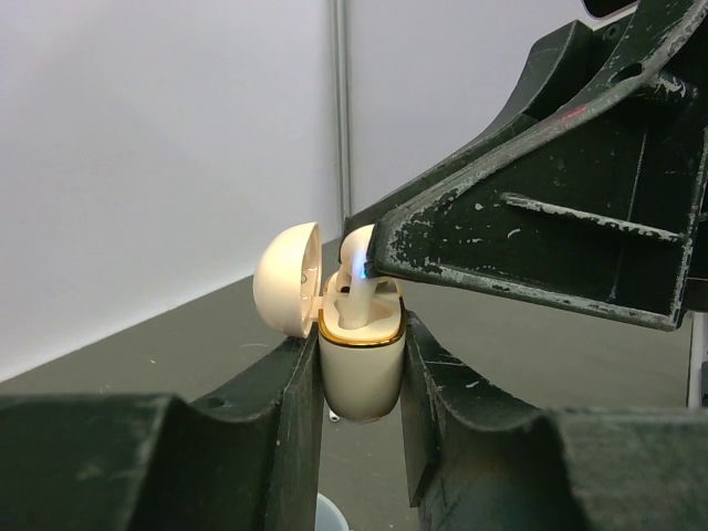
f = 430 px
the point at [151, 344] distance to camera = 62.7 cm.
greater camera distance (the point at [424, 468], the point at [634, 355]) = The point at [634, 355].
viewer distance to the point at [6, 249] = 55.3 cm.
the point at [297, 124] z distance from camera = 91.4 cm.
